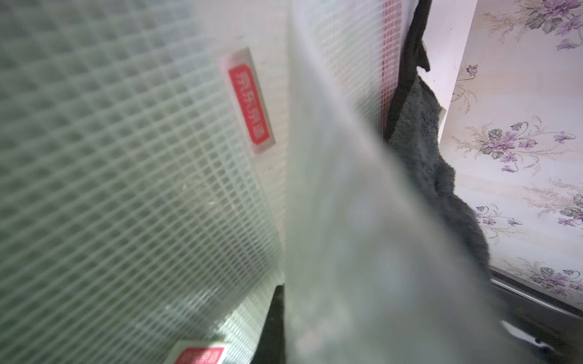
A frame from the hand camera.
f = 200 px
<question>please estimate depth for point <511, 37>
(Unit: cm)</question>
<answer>38.8 cm.</answer>
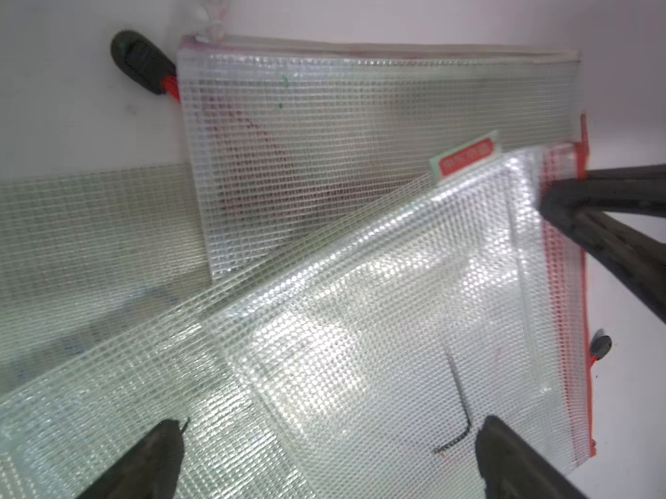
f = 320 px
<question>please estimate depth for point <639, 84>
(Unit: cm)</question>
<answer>23.7 cm.</answer>
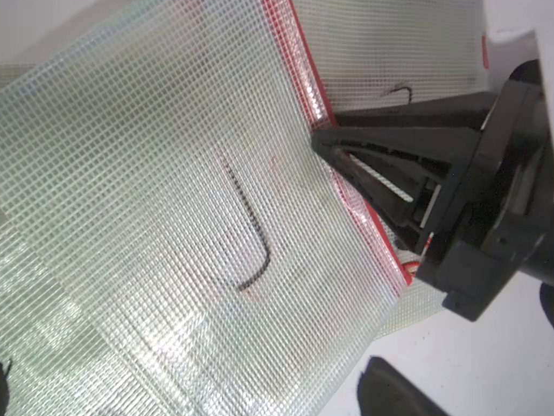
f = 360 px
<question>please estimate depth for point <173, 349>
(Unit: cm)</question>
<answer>19.1 cm.</answer>
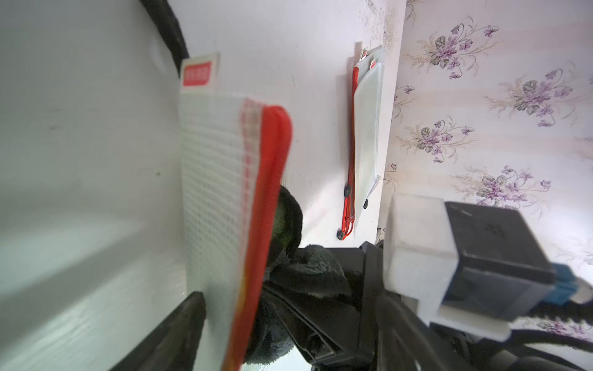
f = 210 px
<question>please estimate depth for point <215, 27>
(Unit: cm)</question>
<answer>10.8 cm.</answer>
